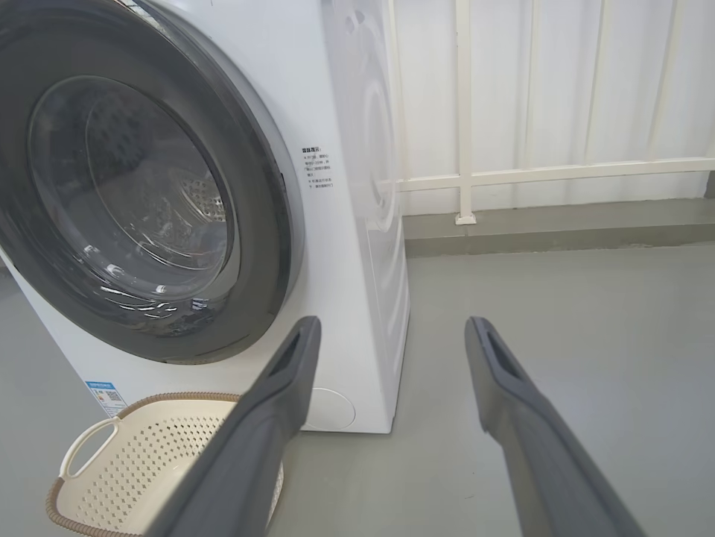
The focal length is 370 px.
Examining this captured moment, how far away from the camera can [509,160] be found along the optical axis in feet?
3.733

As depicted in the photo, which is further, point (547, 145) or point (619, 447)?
point (547, 145)

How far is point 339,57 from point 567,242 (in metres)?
0.999

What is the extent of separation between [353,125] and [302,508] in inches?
21.15

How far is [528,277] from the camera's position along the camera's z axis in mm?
1008

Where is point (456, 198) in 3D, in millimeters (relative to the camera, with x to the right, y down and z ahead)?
(336, -242, 1230)

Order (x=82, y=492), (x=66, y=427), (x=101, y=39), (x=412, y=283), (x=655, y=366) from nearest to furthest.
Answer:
(x=101, y=39), (x=82, y=492), (x=655, y=366), (x=66, y=427), (x=412, y=283)

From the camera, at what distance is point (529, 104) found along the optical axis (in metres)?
1.035

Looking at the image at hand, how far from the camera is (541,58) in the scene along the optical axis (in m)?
0.992

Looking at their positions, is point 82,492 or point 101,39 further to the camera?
point 82,492

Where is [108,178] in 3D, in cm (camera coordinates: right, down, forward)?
(-36.3, -13.1, 54.5)

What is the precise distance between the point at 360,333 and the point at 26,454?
743 mm

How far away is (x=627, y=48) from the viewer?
0.939 metres

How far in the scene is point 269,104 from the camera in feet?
1.265

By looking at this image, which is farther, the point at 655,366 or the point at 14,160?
the point at 655,366

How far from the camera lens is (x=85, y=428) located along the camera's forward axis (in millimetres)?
764

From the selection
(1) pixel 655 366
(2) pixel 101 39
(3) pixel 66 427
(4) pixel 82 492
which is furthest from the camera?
(3) pixel 66 427

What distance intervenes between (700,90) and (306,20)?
4.025 ft

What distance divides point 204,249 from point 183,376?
0.750 ft

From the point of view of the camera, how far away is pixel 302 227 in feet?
1.432

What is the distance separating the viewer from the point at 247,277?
455mm

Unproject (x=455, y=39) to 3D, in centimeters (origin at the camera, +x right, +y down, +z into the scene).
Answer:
(27.4, -64.5, 99.7)

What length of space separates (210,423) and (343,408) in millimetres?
227
